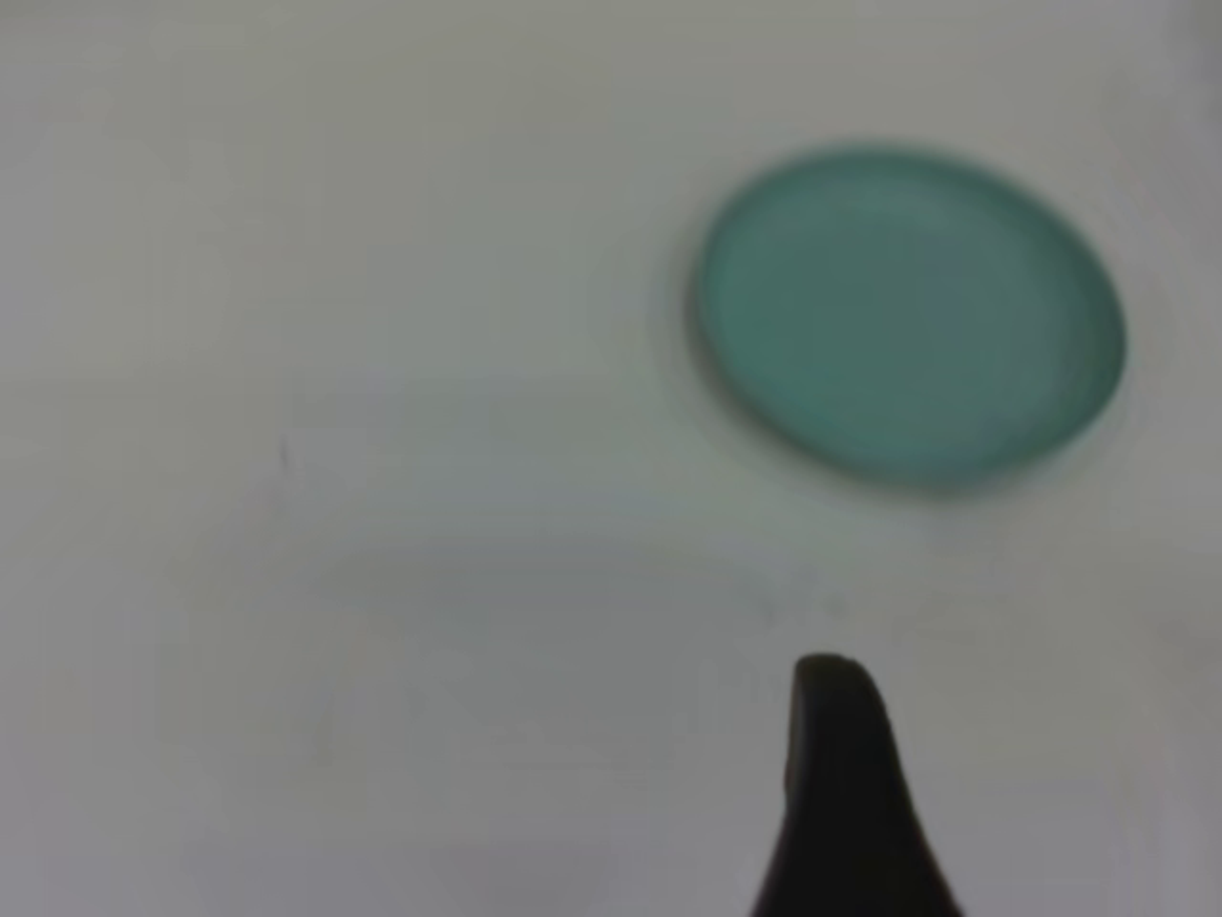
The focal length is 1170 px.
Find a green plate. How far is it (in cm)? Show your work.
Pixel: (911, 314)
Endpoints: (715, 221), (1099, 414)
Size in pixels = sqrt((1099 - 715)^2 + (414 - 221)^2) = 430 px
Real size ≈ 19.4 cm
Depth = focal length * real size / size in pixels = 1170 * 19.4 / 430 = 52.8 cm
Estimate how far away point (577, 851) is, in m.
0.419
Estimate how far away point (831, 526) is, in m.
0.494
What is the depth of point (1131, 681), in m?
0.473
